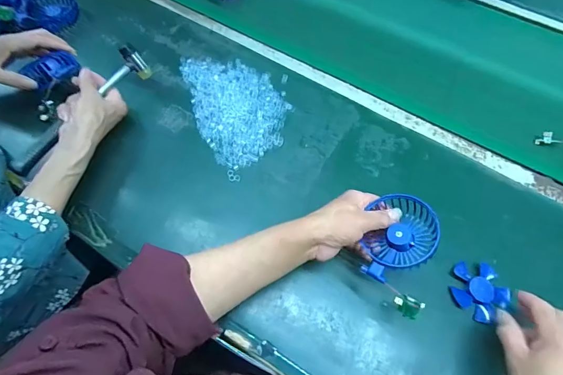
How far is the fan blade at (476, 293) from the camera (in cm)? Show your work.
Edge pixels: (449, 293), (510, 293)
True span ≈ 7.9 cm
Span in pixels = 510 − 449 = 61 px
Focal length ≈ 350 px
Distance from the camera = focal length × true span / span in pixels = 350 × 7.9 / 61 = 45.3 cm
